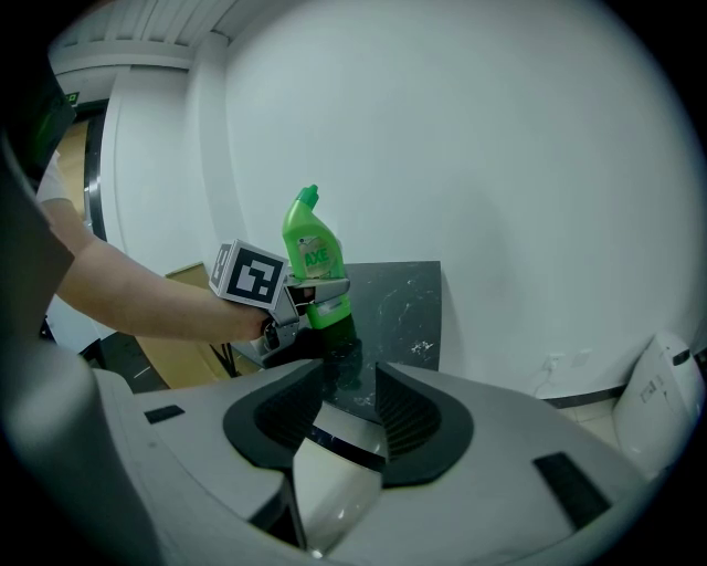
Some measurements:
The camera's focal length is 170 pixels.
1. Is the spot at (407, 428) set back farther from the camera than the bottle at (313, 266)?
no
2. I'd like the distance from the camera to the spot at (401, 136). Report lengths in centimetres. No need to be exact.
41 cm
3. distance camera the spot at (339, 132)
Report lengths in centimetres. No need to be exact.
47 cm
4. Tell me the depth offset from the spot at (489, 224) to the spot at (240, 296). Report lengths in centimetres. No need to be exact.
-24 cm
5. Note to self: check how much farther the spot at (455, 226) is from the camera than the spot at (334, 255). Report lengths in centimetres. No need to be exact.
18 cm
